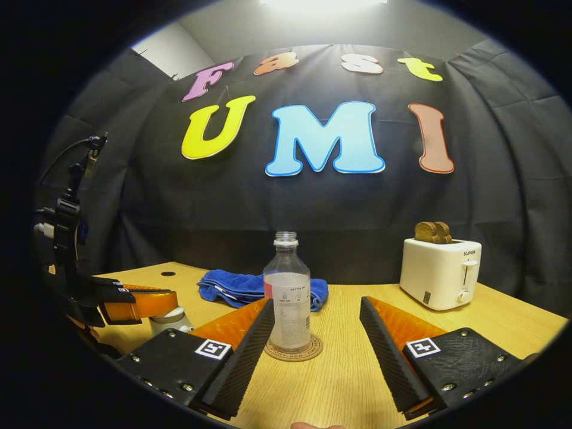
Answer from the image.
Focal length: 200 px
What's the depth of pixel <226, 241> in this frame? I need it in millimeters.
About 614mm
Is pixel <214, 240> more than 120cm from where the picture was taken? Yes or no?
No
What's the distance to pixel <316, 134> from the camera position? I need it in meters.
About 0.541m
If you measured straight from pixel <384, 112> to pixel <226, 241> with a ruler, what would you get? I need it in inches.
About 28.2in
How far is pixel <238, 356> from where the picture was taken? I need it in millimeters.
About 64mm
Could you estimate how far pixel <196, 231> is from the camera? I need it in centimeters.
About 64.2cm
